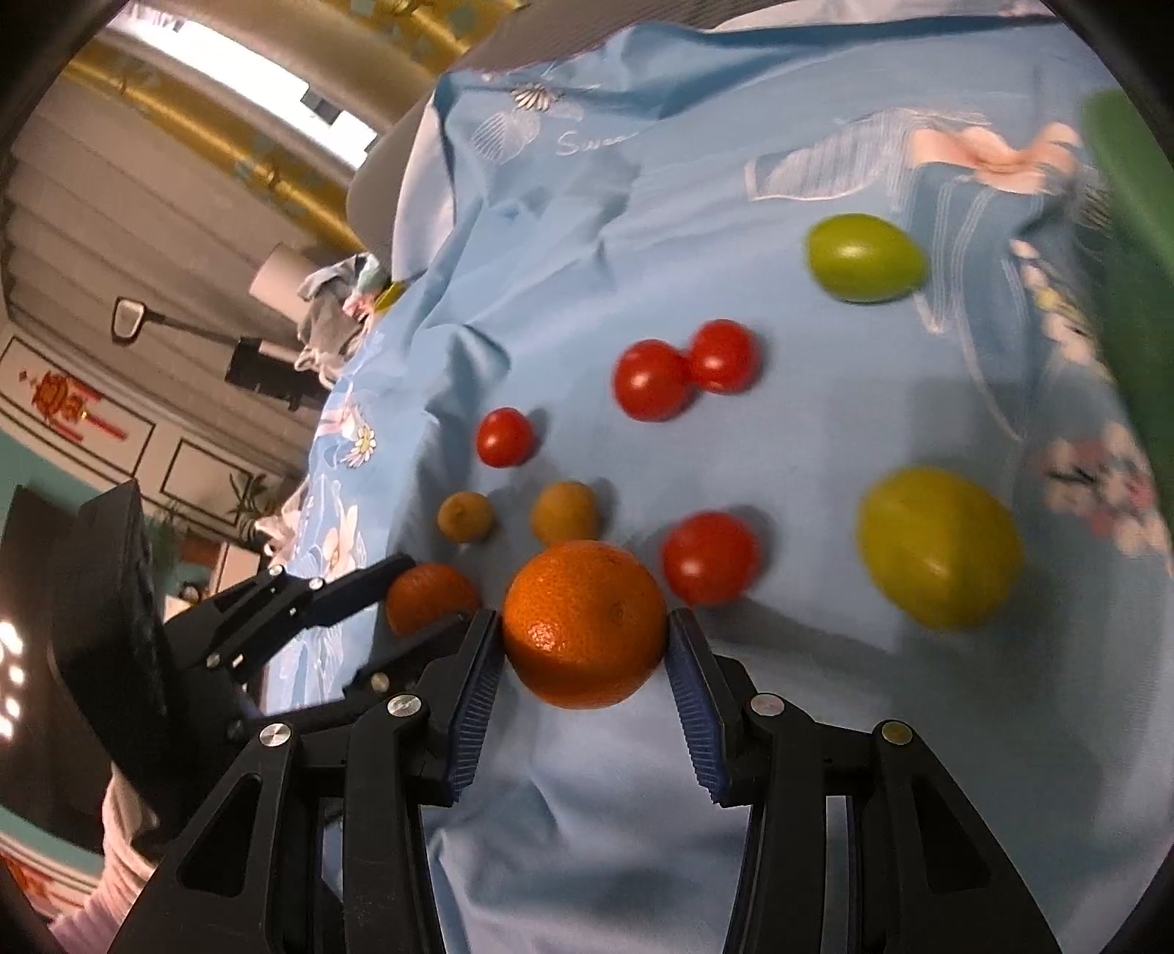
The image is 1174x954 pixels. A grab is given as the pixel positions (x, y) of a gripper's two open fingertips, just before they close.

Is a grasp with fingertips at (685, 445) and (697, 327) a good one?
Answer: Yes

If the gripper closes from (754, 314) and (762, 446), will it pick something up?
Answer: No

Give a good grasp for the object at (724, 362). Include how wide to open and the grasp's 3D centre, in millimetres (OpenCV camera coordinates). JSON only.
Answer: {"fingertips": [[685, 339], [696, 429]], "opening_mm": 46, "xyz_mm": [40, -47, 165]}

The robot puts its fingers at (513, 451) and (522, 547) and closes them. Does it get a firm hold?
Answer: No

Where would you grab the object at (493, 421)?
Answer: [[507, 498], [517, 401]]

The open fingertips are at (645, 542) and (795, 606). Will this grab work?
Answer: Yes

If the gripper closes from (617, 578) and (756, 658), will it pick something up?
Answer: No

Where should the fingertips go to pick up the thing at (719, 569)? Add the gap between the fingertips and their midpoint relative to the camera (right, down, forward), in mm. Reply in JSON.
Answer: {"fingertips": [[665, 630], [765, 496]], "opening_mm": 51, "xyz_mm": [39, 18, 131]}

